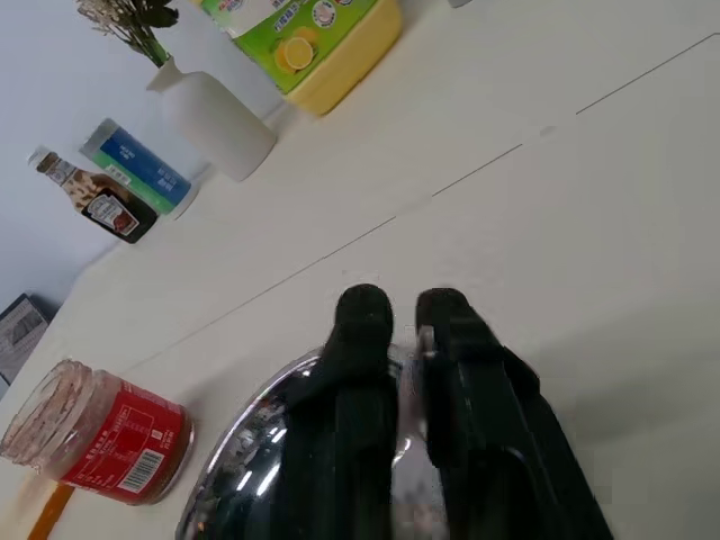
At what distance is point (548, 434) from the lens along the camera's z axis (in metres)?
0.063

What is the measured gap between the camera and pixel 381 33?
0.432 m

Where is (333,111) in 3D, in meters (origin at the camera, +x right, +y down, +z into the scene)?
(-0.021, -0.161, 0.449)

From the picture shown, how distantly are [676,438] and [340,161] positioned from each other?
0.300m

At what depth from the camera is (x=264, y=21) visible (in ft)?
1.278

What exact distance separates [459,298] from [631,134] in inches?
5.60

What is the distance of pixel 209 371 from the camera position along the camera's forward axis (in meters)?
0.304

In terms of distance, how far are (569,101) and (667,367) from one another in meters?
0.150

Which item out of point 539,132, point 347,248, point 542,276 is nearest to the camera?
point 542,276

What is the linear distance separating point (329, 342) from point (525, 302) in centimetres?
10.9

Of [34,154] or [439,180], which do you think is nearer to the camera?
[439,180]

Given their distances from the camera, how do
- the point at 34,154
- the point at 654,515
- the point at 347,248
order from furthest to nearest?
the point at 34,154, the point at 347,248, the point at 654,515

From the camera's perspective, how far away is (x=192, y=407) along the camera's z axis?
0.290 m

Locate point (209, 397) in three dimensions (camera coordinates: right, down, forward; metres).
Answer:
(-0.092, 0.081, 0.283)

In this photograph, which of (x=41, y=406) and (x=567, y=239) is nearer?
(x=567, y=239)

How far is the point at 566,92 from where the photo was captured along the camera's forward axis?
225 millimetres

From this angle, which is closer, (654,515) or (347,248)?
(654,515)

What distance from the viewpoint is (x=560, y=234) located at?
175 millimetres

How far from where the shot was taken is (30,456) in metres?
0.217

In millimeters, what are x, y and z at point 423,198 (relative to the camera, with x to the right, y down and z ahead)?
(40, -42, 255)

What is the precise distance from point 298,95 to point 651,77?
1.031 feet

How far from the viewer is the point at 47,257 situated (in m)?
0.861

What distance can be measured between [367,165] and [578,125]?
15.4 centimetres
